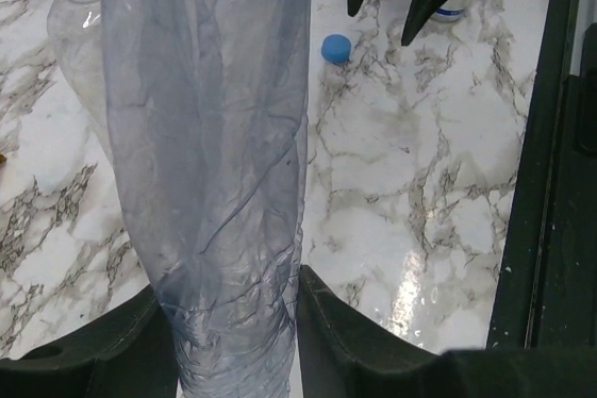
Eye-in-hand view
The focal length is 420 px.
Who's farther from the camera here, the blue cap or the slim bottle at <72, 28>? the blue cap
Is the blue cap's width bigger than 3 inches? no
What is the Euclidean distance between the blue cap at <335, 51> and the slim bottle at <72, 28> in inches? 11.8 inches
